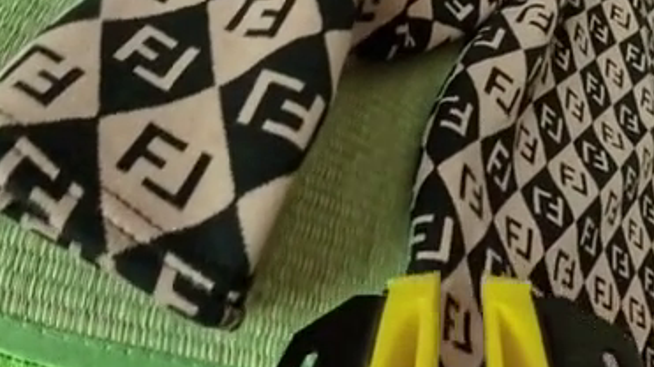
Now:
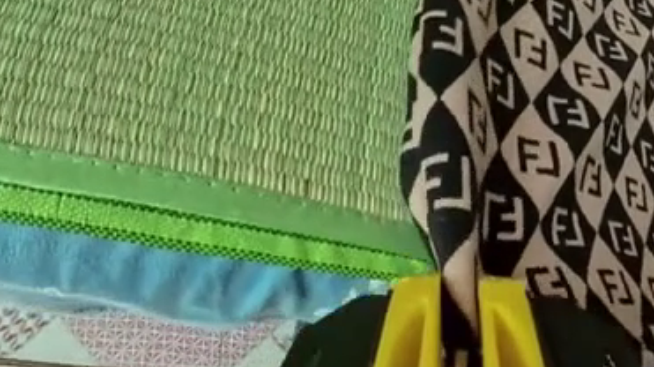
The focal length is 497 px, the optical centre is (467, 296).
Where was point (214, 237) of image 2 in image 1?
moved
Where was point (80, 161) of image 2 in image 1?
moved
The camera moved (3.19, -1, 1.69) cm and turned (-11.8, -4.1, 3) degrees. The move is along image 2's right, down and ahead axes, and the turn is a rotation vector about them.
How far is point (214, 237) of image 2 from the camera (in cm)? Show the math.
Match in image 1: it moved, so can't triangulate
Estimated depth: about 22.4 cm
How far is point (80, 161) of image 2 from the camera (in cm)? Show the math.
Match in image 1: it moved, so can't triangulate
Estimated depth: about 17.8 cm
